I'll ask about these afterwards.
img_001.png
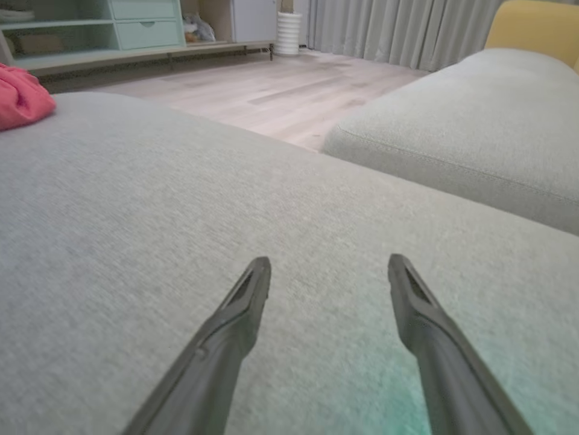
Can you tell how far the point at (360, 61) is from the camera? 326.7 centimeters
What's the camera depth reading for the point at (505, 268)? 15.1 centimeters
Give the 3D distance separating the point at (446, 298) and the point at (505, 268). 5.2 centimeters
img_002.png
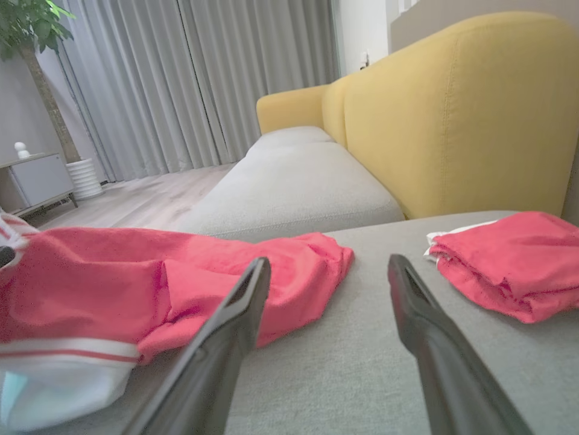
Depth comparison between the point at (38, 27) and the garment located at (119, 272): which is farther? the point at (38, 27)
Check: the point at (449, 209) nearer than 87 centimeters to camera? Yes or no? yes
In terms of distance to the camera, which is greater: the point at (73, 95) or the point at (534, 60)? the point at (73, 95)
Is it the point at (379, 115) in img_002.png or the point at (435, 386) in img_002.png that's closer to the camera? the point at (435, 386) in img_002.png
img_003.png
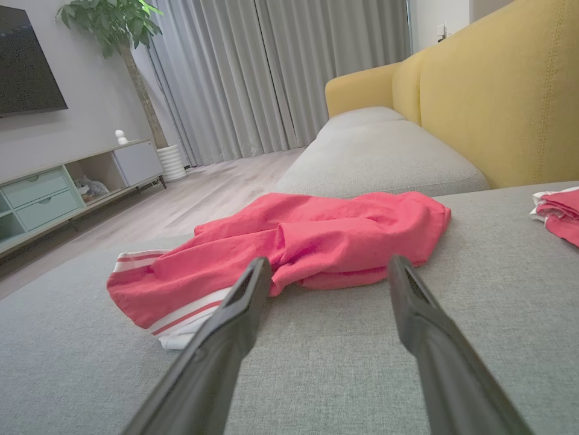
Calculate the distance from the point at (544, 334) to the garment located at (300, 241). 19.7 centimeters
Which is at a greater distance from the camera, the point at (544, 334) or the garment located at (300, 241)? the garment located at (300, 241)
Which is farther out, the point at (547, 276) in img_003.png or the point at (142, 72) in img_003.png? the point at (142, 72) in img_003.png
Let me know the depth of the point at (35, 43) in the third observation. 244.1 centimeters
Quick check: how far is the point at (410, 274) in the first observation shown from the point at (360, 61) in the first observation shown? 367.9 centimeters
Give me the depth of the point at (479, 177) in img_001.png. 37.5 centimeters
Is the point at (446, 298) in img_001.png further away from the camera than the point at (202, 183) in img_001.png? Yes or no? no
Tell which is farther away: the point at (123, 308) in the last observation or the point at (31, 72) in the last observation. the point at (31, 72) in the last observation
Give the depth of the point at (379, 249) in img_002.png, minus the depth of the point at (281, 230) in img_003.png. 7.4 centimeters
